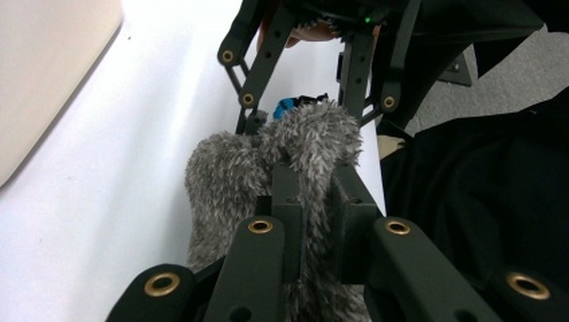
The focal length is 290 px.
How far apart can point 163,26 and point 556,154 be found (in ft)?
1.472

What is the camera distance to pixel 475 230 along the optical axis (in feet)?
0.979

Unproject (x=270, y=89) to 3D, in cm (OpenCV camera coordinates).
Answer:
(-1.5, -7.8, 31.5)

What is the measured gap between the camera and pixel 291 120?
97 mm

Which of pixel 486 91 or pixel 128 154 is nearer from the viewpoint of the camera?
pixel 128 154

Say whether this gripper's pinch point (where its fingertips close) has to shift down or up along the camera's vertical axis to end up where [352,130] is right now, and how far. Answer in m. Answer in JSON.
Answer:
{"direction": "up", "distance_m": 0.018}

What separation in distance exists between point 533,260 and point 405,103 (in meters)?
0.325

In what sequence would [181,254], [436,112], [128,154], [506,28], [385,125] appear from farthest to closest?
[436,112] > [385,125] > [506,28] > [128,154] > [181,254]

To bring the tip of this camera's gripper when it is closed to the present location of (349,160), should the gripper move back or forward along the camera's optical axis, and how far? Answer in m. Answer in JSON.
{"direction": "back", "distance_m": 0.019}

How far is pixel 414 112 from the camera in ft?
1.813

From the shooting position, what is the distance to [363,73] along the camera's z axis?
141 millimetres

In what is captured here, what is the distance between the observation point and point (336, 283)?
84 mm

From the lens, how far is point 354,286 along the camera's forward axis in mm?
84

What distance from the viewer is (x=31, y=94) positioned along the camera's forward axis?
227mm

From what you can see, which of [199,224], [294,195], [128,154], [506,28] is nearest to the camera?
[294,195]

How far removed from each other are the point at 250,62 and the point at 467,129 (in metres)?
0.315

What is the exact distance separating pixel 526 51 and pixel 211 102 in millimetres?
1910

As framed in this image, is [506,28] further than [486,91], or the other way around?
[486,91]

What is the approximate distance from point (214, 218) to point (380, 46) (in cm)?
11.6

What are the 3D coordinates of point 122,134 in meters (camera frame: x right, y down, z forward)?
(-0.149, -0.024, 0.266)

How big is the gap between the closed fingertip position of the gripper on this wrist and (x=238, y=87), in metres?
0.069

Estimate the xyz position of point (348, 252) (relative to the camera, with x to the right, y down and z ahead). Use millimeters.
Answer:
(17, 24, 77)

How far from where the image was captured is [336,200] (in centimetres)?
8.2

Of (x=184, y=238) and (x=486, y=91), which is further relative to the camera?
(x=486, y=91)

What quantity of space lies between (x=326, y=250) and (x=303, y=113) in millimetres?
44

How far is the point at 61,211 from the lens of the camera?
9.05 inches

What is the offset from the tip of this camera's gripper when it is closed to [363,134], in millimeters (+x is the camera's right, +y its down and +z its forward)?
(73, -35, 193)
